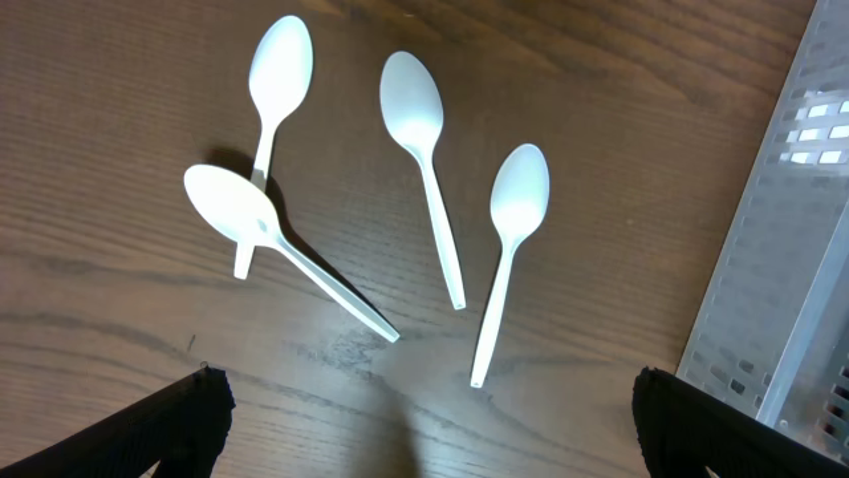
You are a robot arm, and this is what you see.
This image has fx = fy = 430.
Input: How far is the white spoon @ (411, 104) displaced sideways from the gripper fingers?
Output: Left by 0.9 cm.
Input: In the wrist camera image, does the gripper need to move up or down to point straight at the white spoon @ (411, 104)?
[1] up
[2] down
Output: [1] up
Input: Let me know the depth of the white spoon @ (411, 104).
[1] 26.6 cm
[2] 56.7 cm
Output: [1] 26.6 cm
